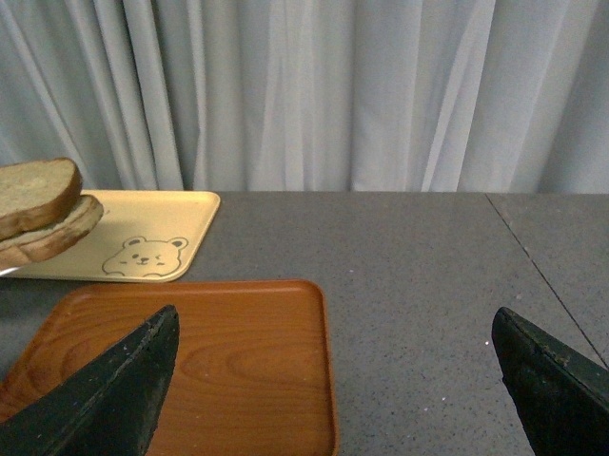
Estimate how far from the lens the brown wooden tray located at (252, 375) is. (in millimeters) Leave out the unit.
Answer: 359
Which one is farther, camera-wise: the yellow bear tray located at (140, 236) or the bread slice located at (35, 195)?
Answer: yellow bear tray
